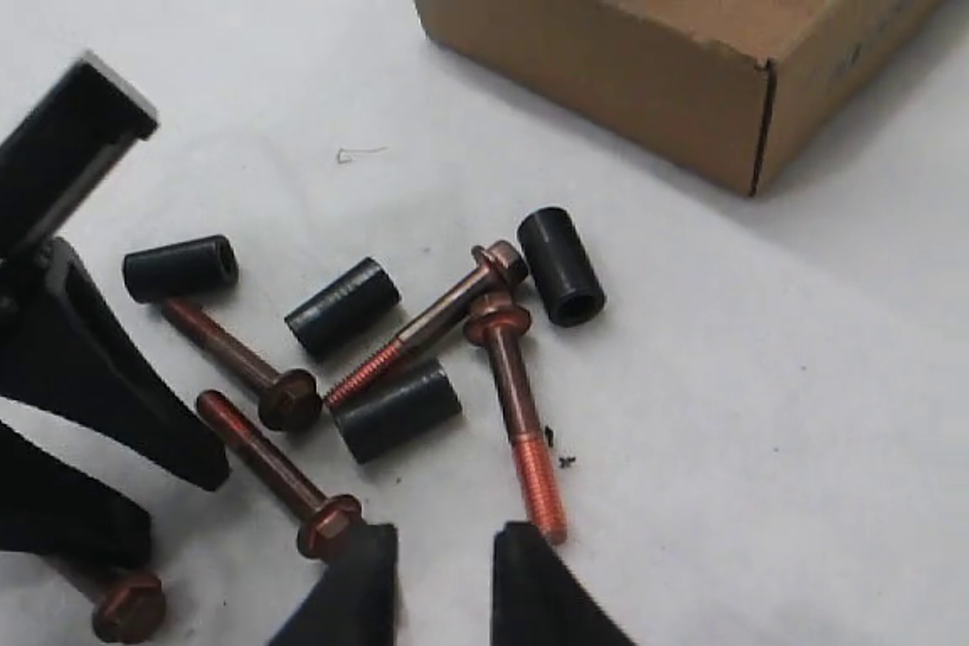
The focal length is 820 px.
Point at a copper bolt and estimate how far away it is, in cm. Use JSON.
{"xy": [130, 598], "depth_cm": 22.2}
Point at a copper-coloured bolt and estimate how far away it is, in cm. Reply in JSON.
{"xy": [327, 517], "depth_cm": 22.4}
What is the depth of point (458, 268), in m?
0.275
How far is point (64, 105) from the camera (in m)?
0.160
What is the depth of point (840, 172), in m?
0.262
